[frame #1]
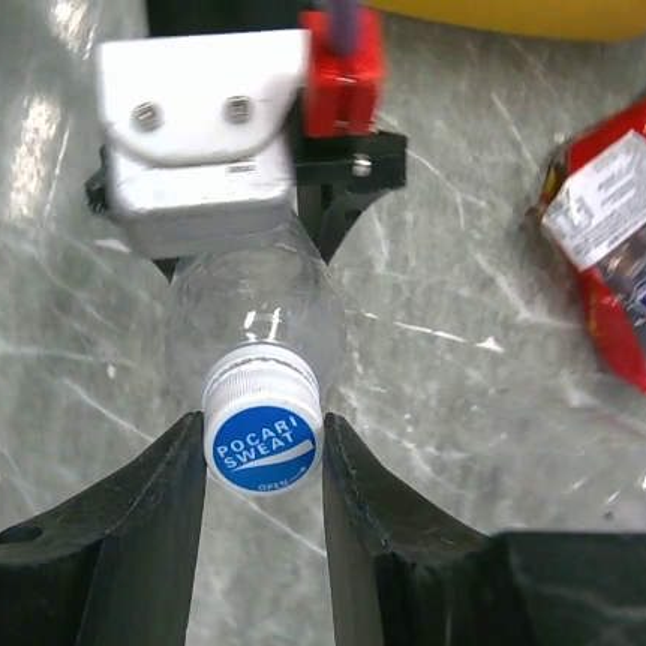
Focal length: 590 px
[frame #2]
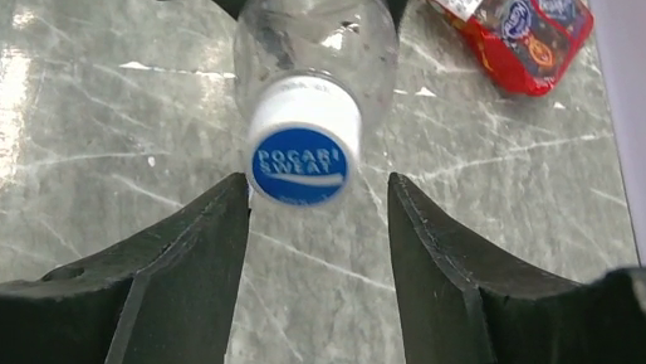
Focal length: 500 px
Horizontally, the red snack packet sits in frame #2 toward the right.
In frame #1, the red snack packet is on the right.
